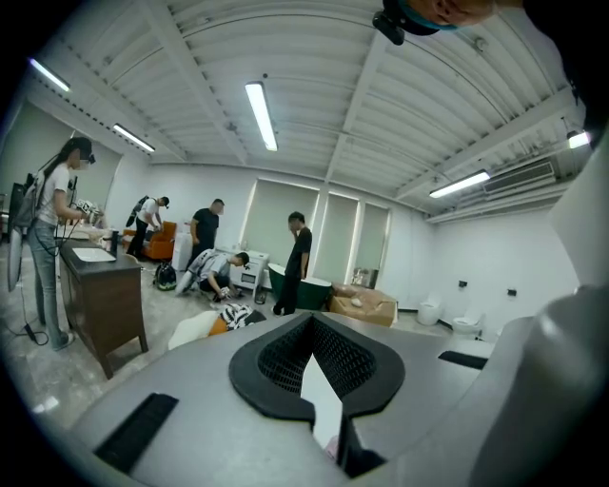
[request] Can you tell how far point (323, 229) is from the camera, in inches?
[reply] 121.8 in
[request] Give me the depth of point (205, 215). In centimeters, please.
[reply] 199.8 cm
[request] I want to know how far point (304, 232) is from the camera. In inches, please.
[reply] 69.7 in
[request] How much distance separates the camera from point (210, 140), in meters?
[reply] 2.194 m
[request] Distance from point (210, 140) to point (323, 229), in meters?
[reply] 3.020 m
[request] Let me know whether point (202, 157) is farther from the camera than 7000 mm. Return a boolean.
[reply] false
